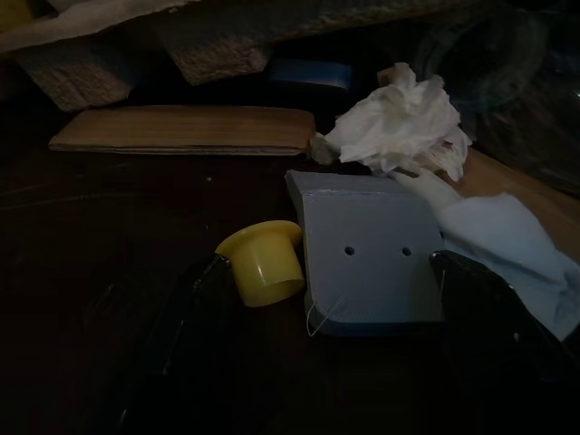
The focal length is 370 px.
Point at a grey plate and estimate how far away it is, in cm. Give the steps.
Location: (366, 254)
Edge pixels: (305, 258), (441, 238)
Size in the image = √((441 - 305)² + (258 - 238)²) = 137 px
Real size ≈ 4.5 cm
Distance = focal length × real size / size in the image = 370 × 4.5 / 137 = 12.2 cm
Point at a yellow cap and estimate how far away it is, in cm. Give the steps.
Location: (263, 263)
Edge pixels: (250, 226), (286, 297)
Size in the image = √((286 - 250)² + (297 - 226)²) = 80 px
Real size ≈ 2.4 cm
Distance = focal length × real size / size in the image = 370 × 2.4 / 80 = 11.1 cm
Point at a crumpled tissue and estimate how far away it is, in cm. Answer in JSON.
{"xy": [399, 127], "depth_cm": 16.1}
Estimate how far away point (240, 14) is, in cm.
17.4
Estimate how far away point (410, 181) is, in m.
0.152
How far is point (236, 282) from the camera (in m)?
0.112
